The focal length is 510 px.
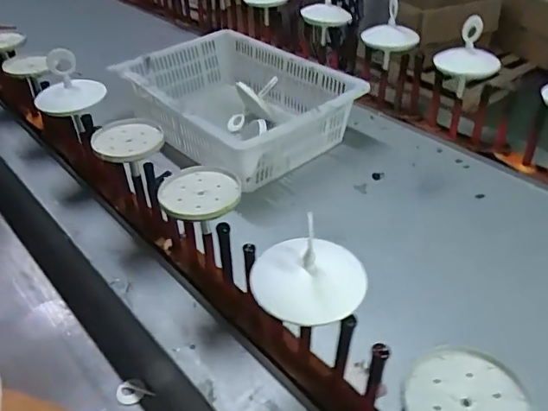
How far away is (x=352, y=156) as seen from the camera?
1.120 metres

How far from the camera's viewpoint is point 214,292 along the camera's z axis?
787mm

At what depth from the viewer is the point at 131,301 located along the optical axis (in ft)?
2.569

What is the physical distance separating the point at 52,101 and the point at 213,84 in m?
0.533

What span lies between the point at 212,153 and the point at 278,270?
19.76 inches

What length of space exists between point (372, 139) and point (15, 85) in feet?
2.694

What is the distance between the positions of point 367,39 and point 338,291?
785 mm

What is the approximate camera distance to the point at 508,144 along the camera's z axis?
3.399 ft

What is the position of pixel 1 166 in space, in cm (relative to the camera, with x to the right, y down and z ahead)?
(-59.2, -8.5, 111.7)

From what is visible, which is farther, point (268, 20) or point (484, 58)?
point (268, 20)

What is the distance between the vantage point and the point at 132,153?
794 millimetres

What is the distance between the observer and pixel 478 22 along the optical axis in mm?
998

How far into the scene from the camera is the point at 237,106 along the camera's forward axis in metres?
1.187

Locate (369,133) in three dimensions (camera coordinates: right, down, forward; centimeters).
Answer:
(22.3, -16.9, 120.4)

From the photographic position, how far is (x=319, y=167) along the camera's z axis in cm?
110.7

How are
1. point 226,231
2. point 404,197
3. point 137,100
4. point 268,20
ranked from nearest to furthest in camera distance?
point 226,231, point 404,197, point 137,100, point 268,20

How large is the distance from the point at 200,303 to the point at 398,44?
2.349ft

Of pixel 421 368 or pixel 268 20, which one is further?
pixel 268 20

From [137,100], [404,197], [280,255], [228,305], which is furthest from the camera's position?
[137,100]

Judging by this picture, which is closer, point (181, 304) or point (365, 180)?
point (181, 304)

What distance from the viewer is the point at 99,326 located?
0.957 metres

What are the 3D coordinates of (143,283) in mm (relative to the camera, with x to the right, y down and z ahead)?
(-203, 122, 803)

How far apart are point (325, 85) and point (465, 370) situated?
0.814 m
